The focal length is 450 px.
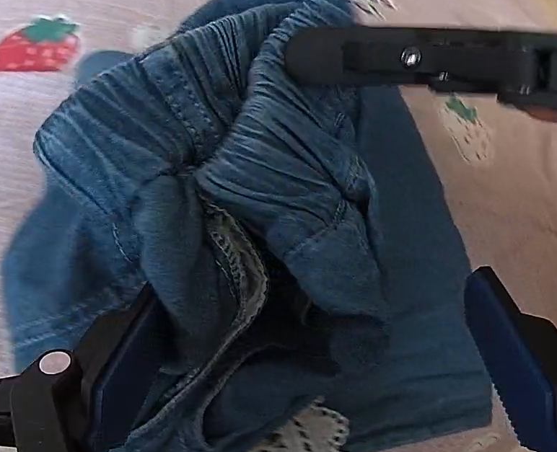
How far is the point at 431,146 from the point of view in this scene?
270mm

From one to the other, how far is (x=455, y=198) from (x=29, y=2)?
12.00 inches

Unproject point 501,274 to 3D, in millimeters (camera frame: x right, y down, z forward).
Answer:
(129, 31, 235)

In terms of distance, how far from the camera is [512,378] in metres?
0.084

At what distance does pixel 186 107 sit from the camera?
133 millimetres

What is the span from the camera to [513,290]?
23.3 centimetres

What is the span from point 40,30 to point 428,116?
0.869ft

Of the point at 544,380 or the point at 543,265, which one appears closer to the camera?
the point at 544,380

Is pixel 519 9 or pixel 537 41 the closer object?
pixel 537 41

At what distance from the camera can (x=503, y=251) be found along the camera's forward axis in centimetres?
24.5

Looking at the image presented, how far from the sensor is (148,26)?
257mm

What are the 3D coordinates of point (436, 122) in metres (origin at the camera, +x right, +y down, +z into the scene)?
(0.109, -0.070, 0.286)

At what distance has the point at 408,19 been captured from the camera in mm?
365

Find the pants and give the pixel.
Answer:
(250, 209)

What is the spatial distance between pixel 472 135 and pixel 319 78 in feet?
0.696

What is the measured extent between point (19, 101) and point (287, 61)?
0.159 metres

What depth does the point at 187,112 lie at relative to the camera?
133 millimetres
